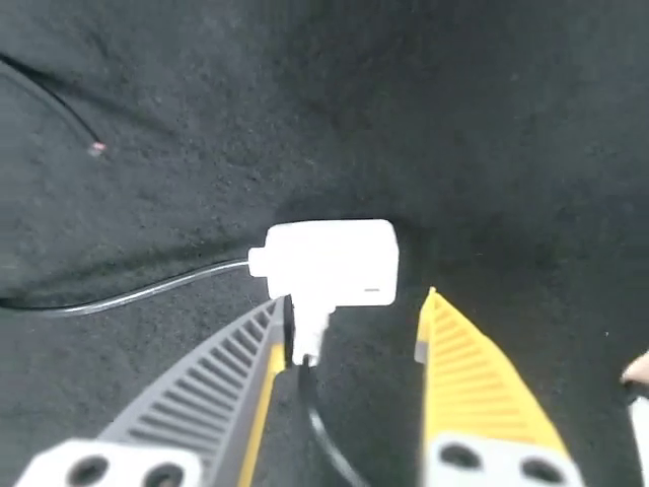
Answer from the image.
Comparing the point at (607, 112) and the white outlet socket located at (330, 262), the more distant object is the point at (607, 112).
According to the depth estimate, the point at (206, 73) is 6.9 inches from the camera.
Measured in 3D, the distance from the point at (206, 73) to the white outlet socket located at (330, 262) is 3.5 inches.
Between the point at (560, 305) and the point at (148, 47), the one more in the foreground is the point at (148, 47).
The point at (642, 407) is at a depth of 8.1 inches.
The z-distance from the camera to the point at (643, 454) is 8.4 inches.
